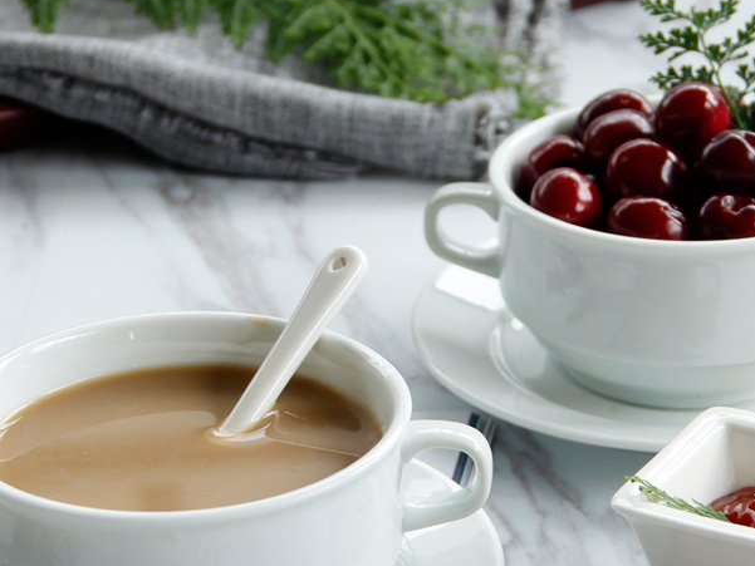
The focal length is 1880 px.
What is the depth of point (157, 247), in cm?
76.3
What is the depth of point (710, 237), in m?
0.57
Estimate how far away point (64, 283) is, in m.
0.73
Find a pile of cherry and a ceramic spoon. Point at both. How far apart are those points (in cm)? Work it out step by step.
Pile of cherry: at (692, 167), depth: about 59.1 cm
Ceramic spoon: at (297, 339), depth: about 48.7 cm
Gap across the image: about 12.6 cm
Depth gap = 59.1 - 48.7 = 10.4 cm
Straight-line distance = sqrt(gap across the image^2 + depth gap^2) = sqrt(12.6^2 + 10.4^2) = 16.3 cm
